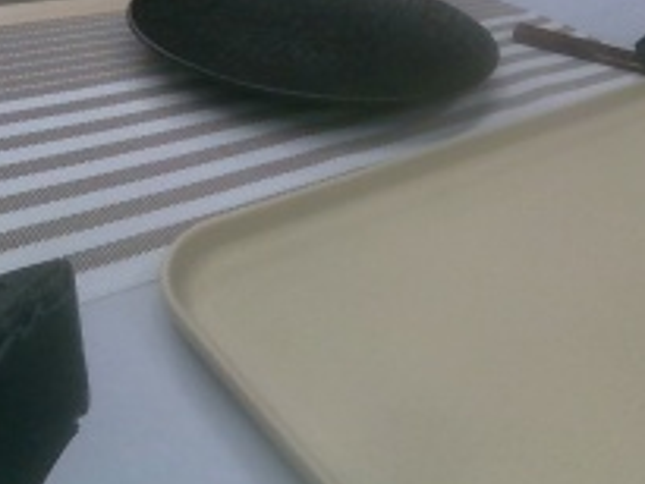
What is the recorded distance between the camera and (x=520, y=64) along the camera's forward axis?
1.434ft

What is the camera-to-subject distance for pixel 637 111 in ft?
1.280

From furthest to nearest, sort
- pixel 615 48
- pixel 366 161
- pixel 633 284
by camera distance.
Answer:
1. pixel 615 48
2. pixel 366 161
3. pixel 633 284

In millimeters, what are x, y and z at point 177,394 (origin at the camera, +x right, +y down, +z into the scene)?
(-41, 44, 197)

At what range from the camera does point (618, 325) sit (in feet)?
0.783

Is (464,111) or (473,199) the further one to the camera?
(464,111)

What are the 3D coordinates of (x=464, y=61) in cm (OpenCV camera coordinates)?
(8.0, -10.2, 38.4)

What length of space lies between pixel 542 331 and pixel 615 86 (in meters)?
0.257

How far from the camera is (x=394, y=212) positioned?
0.278 m

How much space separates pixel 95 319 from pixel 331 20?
0.941ft

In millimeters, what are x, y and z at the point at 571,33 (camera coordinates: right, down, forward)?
(186, -156, 505)

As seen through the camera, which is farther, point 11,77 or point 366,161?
point 11,77

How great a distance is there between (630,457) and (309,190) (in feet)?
0.471

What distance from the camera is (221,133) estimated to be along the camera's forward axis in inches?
12.60

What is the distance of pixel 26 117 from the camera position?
1.027 feet

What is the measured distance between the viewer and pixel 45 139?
300mm

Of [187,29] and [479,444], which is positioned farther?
[187,29]

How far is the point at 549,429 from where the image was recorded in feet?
0.648

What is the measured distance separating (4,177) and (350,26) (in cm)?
24.2

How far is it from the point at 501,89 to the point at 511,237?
0.519 feet

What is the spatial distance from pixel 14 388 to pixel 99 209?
19.8 cm

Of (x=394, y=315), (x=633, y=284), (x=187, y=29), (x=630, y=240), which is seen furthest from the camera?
(x=187, y=29)

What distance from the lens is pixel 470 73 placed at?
367mm
